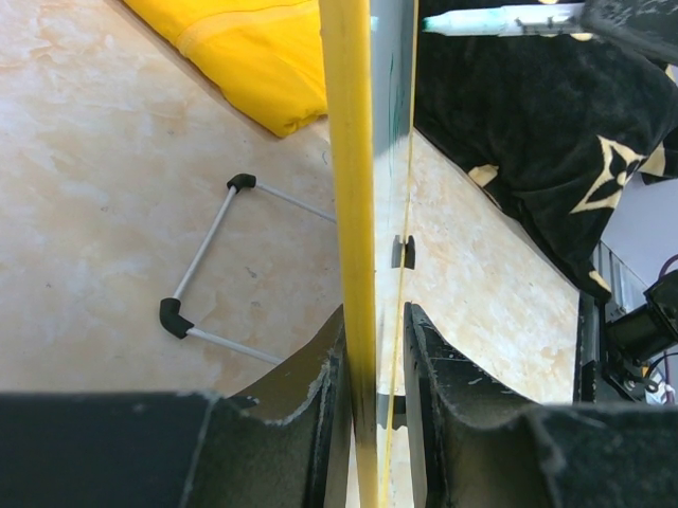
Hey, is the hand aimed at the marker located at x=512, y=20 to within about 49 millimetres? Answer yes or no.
No
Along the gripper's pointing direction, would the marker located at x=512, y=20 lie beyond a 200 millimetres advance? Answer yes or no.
No
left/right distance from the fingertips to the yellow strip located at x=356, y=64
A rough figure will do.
Seen from the wrist camera, the yellow strip located at x=356, y=64 is offset from the fingertips by 3 millimetres left.
